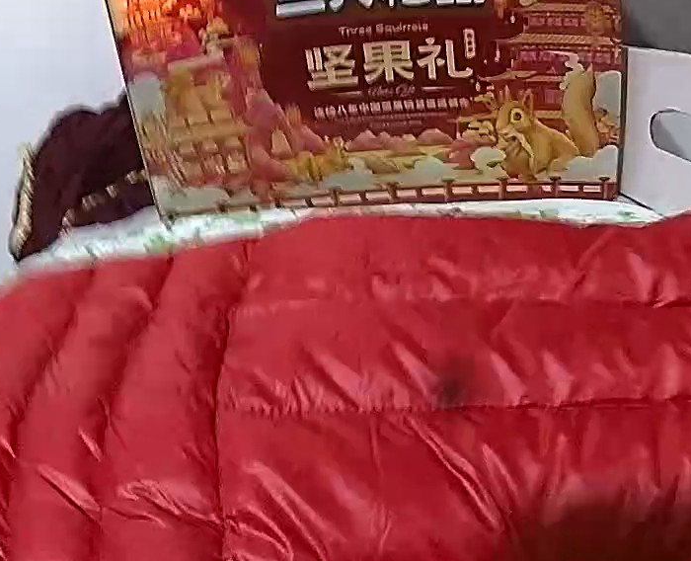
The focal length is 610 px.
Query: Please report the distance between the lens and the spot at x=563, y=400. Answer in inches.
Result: Close to 4.8 inches.
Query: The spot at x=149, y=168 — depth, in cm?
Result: I'd estimate 47.4 centimeters.
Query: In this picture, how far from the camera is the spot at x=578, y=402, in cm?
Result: It's roughly 12.1 centimeters from the lens.
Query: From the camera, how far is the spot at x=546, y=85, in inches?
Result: That's 17.5 inches.
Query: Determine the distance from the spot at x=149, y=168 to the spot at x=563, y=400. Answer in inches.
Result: Roughly 16.6 inches in a straight line.
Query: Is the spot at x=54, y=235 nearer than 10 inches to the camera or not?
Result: no
